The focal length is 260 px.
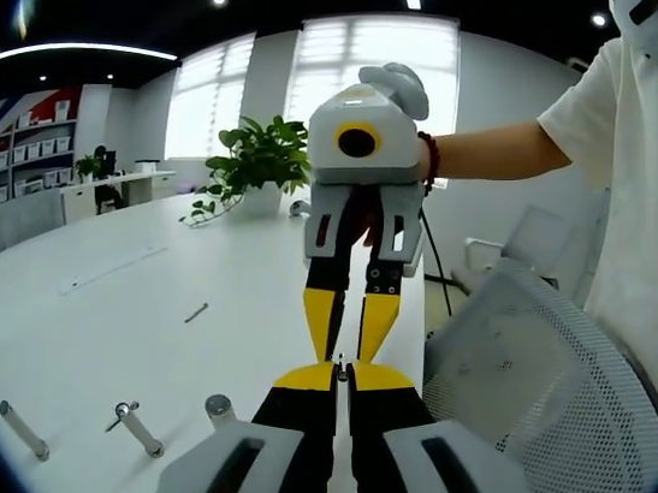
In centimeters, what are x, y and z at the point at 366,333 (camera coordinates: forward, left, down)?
(13.9, -2.1, 5.0)

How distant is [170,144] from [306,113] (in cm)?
253.1

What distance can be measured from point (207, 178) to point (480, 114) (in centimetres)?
329.2

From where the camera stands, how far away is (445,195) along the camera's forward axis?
219.9 centimetres

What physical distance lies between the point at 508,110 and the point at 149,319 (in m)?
2.73

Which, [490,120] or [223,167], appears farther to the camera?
[490,120]

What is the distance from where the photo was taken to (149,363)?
21.4cm

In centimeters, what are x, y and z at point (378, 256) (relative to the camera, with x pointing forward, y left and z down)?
(15.7, -3.1, 0.6)

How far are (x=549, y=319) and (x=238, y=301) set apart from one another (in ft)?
1.33

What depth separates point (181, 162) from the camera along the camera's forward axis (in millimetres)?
3229

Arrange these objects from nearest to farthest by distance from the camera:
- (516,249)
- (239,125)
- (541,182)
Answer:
(516,249), (541,182), (239,125)

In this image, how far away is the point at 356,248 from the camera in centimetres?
67.4

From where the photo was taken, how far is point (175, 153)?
3.34 meters

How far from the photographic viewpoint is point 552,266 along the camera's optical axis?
1.01 meters

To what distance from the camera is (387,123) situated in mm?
131

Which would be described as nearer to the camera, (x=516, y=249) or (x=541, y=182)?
(x=516, y=249)

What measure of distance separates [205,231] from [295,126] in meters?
0.45

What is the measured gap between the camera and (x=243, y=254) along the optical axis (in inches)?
21.52

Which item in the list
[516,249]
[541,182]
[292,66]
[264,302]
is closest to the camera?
[264,302]

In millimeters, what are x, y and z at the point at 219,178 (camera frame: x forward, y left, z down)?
(766, 361, -224)

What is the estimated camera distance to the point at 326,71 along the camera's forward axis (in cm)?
224.6

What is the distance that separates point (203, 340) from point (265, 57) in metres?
3.23

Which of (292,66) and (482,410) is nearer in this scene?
(482,410)
